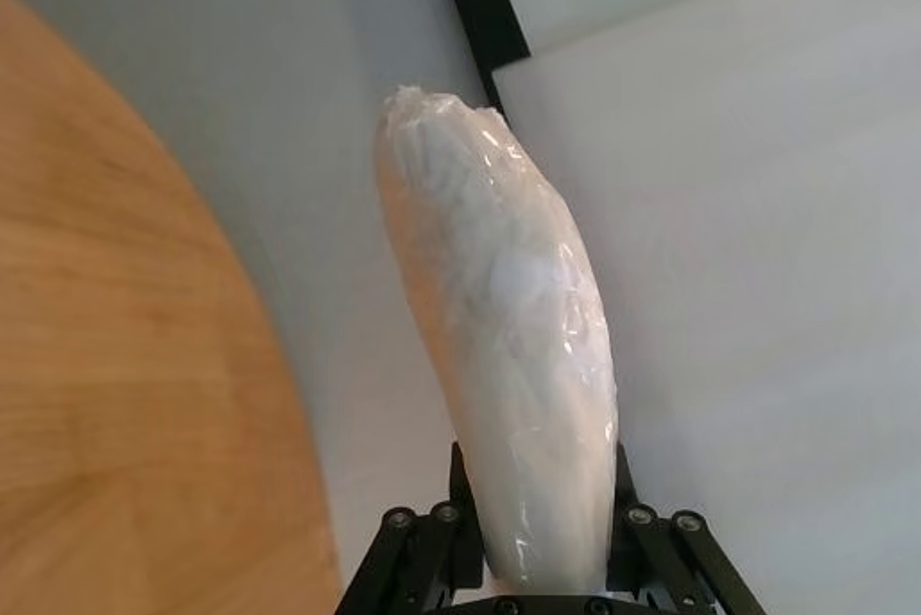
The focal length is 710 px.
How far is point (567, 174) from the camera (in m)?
0.643
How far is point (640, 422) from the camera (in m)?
0.551
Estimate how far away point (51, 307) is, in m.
0.360
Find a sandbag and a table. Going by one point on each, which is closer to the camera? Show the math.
Sandbag: pixel (511, 363), depth ≈ 14.1 cm
Table: pixel (81, 381), depth ≈ 36.4 cm
Compare the depths: 14.1 < 36.4
Answer: sandbag
